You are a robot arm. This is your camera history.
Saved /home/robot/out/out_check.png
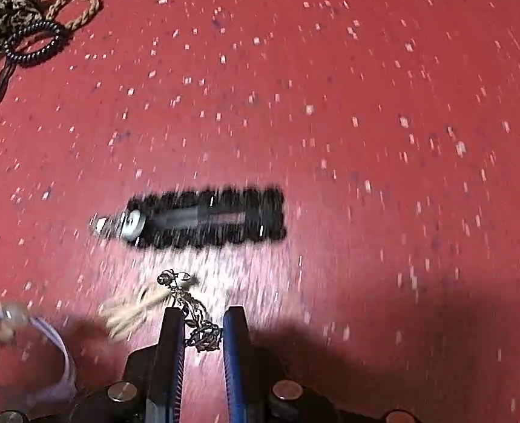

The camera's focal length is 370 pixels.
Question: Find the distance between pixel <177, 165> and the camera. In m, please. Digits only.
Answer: 0.196

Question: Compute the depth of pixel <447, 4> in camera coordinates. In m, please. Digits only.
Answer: 0.204

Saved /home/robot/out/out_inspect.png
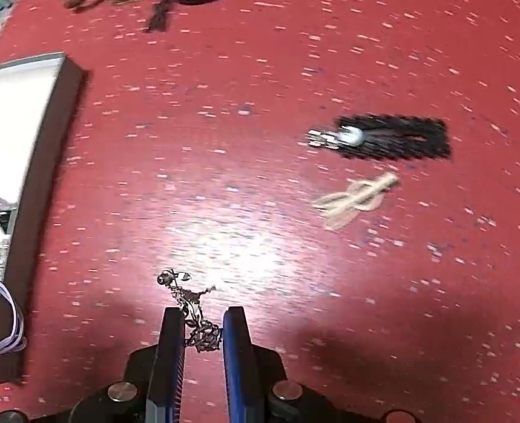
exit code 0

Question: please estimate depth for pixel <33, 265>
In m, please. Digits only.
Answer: 0.263

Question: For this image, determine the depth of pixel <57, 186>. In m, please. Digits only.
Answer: 0.277

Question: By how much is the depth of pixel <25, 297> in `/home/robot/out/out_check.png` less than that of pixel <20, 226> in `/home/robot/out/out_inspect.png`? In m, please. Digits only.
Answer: 0.057

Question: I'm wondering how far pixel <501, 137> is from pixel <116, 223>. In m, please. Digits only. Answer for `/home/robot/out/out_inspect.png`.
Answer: 0.292

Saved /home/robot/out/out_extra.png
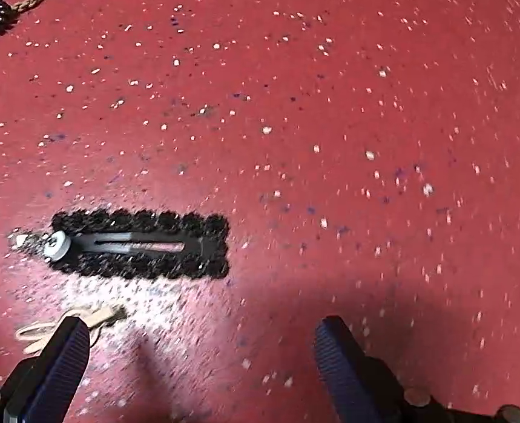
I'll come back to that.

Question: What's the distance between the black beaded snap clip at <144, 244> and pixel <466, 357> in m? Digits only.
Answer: 0.160

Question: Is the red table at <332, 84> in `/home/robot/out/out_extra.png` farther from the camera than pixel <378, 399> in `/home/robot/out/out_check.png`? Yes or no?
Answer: yes

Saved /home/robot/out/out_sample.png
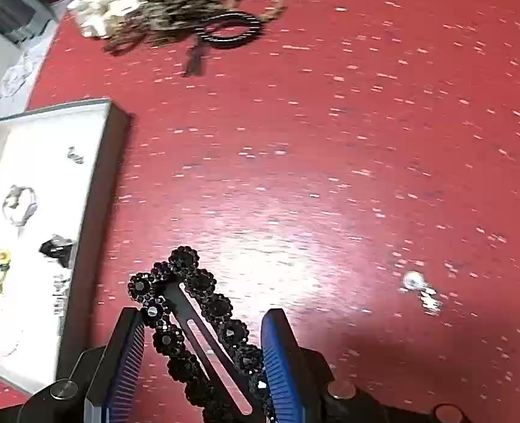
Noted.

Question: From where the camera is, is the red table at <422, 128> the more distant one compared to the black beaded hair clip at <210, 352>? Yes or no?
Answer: yes

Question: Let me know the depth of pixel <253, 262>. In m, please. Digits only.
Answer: 0.281

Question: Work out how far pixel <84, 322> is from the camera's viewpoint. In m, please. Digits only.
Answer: 0.299

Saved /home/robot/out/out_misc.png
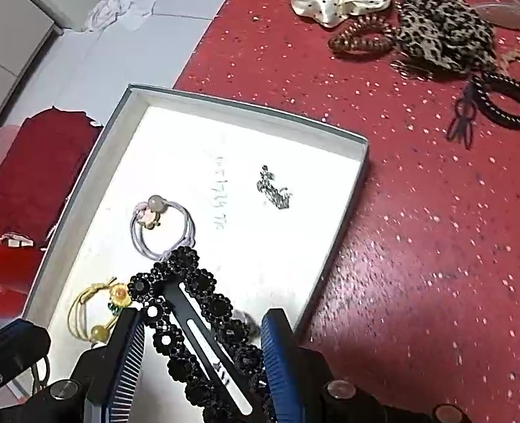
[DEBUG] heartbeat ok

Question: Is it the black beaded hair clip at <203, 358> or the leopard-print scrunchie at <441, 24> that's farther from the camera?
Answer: leopard-print scrunchie

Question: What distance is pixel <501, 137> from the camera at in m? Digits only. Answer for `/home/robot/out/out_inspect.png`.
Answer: 0.226

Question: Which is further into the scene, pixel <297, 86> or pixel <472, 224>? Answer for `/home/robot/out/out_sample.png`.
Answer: pixel <297, 86>

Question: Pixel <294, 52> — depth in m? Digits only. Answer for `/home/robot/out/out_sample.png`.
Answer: 0.321

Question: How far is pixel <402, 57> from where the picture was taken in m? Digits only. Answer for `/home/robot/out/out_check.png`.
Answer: 0.197

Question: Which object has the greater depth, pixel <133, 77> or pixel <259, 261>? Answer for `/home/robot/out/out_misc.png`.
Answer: pixel <133, 77>

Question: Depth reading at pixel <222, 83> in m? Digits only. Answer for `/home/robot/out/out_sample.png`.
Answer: 0.331

